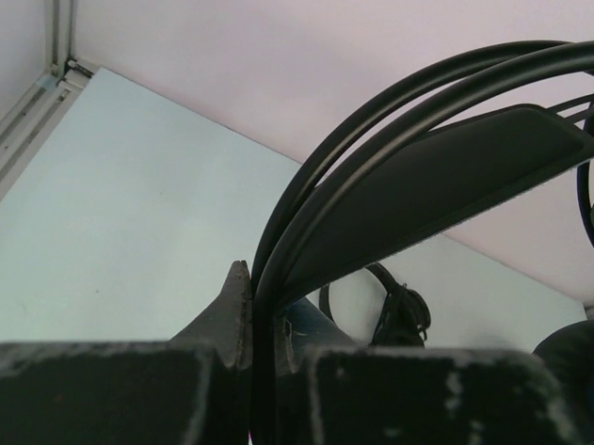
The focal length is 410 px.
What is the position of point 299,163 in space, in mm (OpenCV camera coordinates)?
(4, -106, 727)

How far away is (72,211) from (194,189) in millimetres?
169

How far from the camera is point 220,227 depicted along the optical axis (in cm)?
58.2

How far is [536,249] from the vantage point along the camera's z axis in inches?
32.44

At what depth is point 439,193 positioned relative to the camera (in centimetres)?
8.9

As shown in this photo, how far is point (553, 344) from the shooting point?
0.630 ft

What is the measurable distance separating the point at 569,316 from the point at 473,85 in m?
1.002

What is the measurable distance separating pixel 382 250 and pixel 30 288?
1.520ft

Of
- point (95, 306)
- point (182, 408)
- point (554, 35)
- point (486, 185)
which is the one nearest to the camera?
point (182, 408)

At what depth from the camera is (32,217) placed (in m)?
0.461

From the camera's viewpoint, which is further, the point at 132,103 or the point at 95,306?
the point at 132,103

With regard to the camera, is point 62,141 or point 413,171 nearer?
point 413,171

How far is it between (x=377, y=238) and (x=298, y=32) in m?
0.516

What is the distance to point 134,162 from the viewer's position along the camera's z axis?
1.847ft

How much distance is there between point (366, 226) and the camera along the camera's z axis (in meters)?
0.093

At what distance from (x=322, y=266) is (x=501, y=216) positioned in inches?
30.15

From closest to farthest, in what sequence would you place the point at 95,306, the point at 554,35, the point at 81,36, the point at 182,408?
1. the point at 182,408
2. the point at 95,306
3. the point at 554,35
4. the point at 81,36

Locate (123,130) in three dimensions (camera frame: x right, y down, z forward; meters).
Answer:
(-0.255, -0.136, 0.579)

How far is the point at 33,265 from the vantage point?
1.434 ft

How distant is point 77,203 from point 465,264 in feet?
2.273

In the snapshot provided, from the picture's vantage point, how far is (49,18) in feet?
1.766

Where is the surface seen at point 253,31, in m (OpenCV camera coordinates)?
(-0.059, -0.260, 0.546)

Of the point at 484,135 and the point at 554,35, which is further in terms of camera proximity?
the point at 554,35
